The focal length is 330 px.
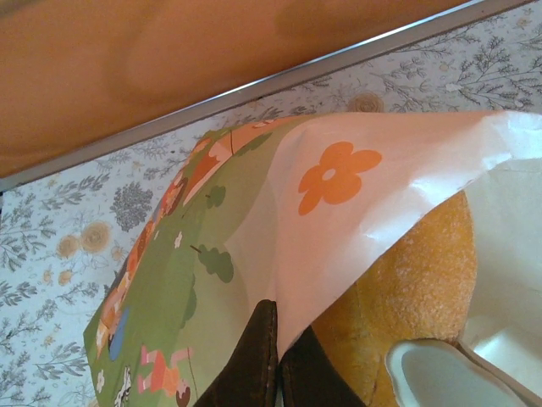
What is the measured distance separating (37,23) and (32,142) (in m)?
0.194

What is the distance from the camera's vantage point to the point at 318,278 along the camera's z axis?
3.31 inches

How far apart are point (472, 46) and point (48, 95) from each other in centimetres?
49.2

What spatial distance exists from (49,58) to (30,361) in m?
0.337

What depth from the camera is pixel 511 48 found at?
35.2cm

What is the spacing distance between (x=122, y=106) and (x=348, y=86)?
0.950 feet

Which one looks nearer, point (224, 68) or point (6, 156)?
point (224, 68)

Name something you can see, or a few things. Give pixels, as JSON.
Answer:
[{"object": "printed paper", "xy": [254, 220]}, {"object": "bread", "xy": [415, 280]}]

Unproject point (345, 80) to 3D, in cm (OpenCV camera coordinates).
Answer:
(8.7, -14.4, 39.0)

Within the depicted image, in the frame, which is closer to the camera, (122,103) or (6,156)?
(122,103)

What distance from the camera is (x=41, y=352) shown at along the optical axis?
371 millimetres

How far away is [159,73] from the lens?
1.307ft

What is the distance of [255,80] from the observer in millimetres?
438

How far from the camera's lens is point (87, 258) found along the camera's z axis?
0.397 meters

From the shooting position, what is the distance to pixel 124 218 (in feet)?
1.320

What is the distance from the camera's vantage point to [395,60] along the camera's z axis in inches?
15.05

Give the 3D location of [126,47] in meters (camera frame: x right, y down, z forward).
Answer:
(-0.159, -0.169, 0.358)

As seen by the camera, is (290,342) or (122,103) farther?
(122,103)
